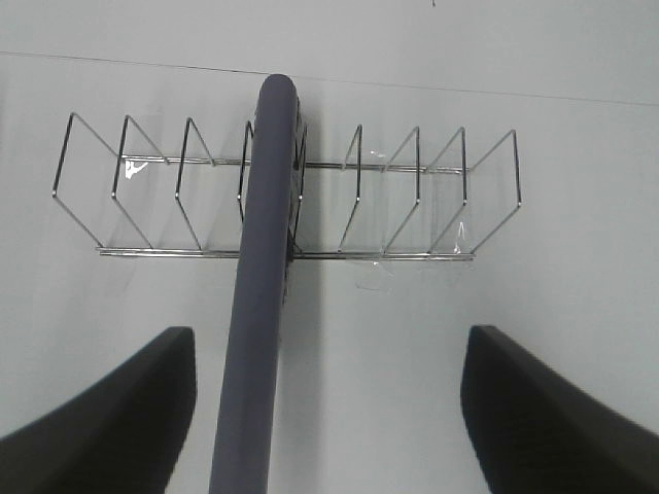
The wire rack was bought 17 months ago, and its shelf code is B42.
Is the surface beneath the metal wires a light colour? Yes, it's white.
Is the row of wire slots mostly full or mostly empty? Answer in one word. Empty
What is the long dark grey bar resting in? The metal wire rack
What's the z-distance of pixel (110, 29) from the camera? Roughly 45.8 cm from the viewpoint.
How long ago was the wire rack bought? 17 months ago
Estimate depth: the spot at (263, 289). It's about 28.5 cm away.
